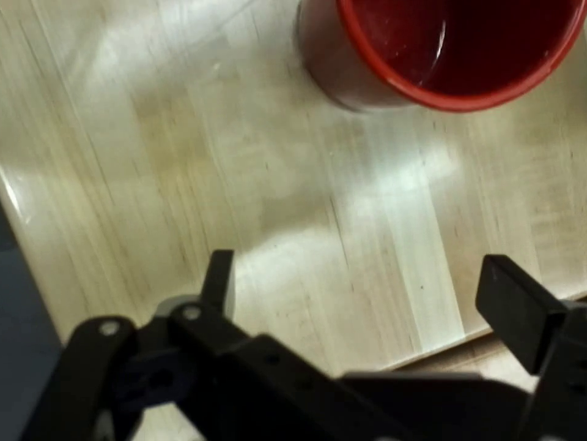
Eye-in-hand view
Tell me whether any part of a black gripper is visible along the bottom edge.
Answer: Yes, parts of a black gripper are visible along the bottom edge.
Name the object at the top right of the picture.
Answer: It is a red cup.
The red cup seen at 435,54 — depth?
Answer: 0.233 metres
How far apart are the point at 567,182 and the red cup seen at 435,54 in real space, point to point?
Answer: 0.108 metres
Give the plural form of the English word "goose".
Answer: Geese
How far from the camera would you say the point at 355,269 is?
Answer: 0.243 metres
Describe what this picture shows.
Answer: A robot gripper's black fingers reach over a light wooden tabletop with a shiny red cup standing on it.
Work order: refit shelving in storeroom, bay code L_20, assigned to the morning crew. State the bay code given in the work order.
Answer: L_20
